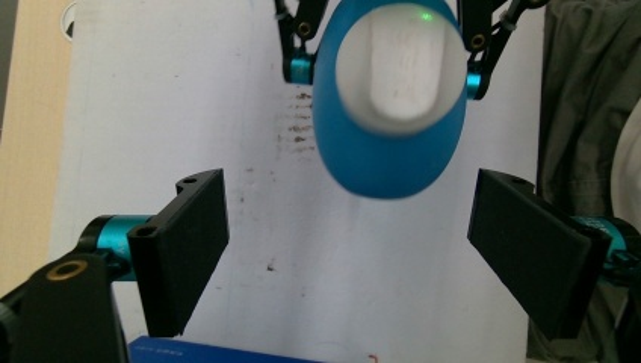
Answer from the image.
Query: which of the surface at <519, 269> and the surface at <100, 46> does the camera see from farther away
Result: surface at <100, 46>
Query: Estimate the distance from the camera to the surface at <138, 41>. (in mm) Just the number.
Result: 357
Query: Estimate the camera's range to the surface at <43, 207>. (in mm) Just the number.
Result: 373
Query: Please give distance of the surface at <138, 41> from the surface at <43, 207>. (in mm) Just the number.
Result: 219
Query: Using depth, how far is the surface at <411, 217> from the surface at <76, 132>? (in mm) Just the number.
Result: 371
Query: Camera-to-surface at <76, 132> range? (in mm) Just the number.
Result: 357
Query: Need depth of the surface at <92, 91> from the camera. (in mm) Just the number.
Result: 358
